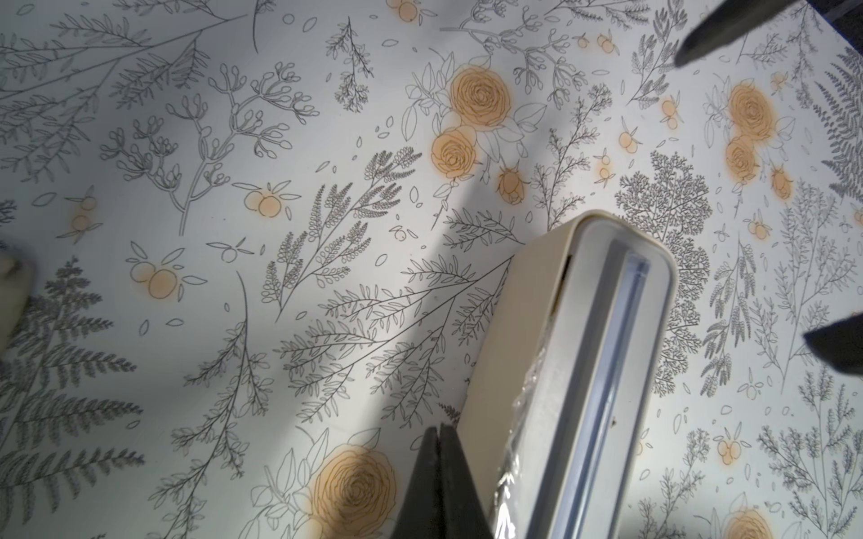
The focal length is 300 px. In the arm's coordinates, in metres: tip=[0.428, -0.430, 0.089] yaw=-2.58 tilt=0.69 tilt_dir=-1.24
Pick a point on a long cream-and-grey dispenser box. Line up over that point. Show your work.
Long cream-and-grey dispenser box: at (558, 391)
Going straight down, the gripper lands at: (413, 397)
Error right in the image ≈ 0.047 m
Error up in the image ≈ 0.011 m
Image right, in the arm's axes = (cos(yaw), sin(yaw)) = (cos(-2.58), sin(-2.58)) = (-0.846, -0.533)
Image up, in the arm's axes = (-sin(yaw), cos(yaw)) = (0.533, -0.846)
Move = error right × image right + error up × image up = 0.047 × (-0.846, -0.533) + 0.011 × (0.533, -0.846) = (-0.034, -0.034) m
New position = tip + move = (0.428, -0.430) + (-0.034, -0.034) = (0.394, -0.464) m
Length of the move = √((-0.034)² + (-0.034)²) = 0.048 m
Lined up already (within 0.02 m)? 0.048 ≥ 0.02, so no
